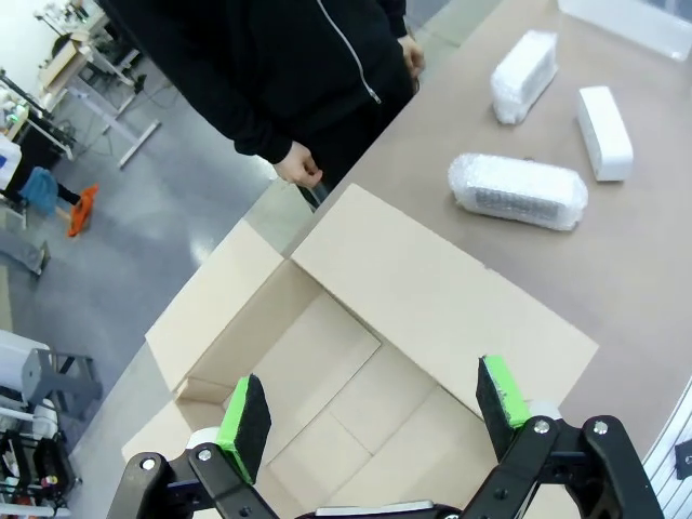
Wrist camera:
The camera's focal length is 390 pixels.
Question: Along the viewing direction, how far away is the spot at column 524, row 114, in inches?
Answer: Roughly 21.2 in.

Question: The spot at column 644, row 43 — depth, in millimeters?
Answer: About 495 mm from the camera.

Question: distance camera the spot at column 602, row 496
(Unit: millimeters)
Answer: The camera is 69 mm from the spot at column 602, row 496.

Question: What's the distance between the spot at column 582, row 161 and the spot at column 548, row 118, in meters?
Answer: It's about 0.095 m.

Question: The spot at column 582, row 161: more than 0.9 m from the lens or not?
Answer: no

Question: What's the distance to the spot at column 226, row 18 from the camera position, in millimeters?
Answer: Maybe 515 mm.

